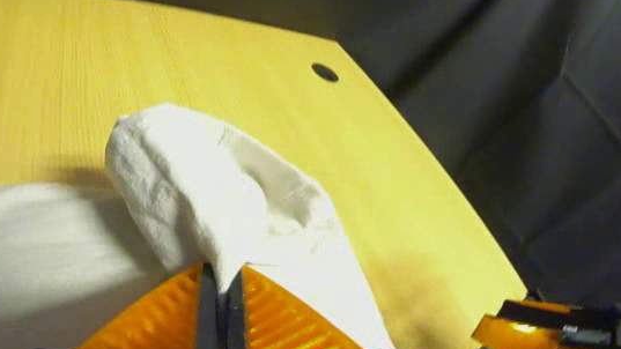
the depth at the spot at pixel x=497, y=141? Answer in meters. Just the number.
0.826
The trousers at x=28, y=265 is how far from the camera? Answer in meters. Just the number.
0.150
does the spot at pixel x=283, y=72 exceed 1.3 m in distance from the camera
Nope
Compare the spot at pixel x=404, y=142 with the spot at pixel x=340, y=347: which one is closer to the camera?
spot at pixel x=340, y=347
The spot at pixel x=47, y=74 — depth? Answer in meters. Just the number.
0.284
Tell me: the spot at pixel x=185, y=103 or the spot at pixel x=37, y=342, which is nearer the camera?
spot at pixel x=37, y=342
